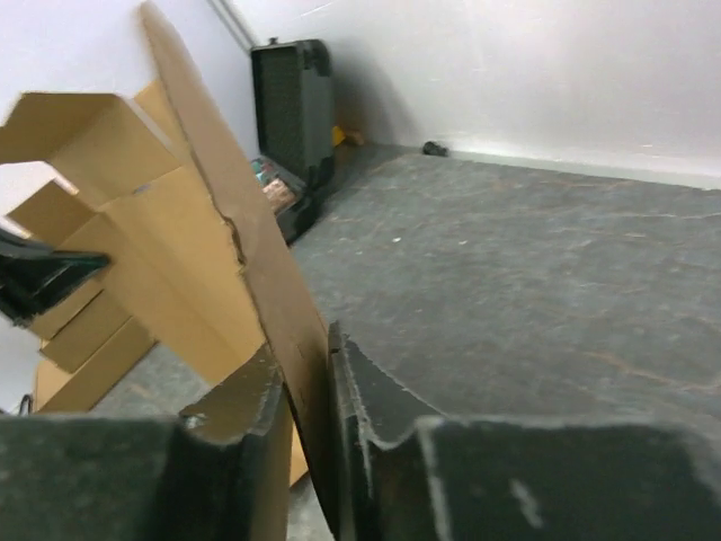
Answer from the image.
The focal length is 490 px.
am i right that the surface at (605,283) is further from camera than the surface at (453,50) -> no
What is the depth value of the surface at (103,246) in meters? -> 0.477 metres
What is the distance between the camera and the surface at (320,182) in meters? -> 0.746 metres
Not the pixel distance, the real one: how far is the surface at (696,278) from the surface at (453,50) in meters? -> 0.358 metres
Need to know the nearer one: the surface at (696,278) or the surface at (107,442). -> the surface at (107,442)
